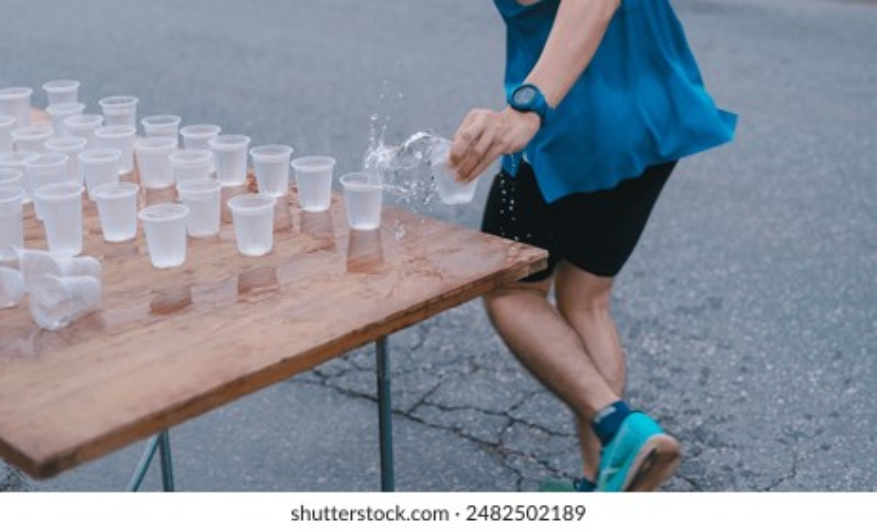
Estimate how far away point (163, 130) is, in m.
2.95
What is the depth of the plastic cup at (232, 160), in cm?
271.3
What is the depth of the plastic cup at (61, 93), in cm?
321.9
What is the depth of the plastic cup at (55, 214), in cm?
235.2
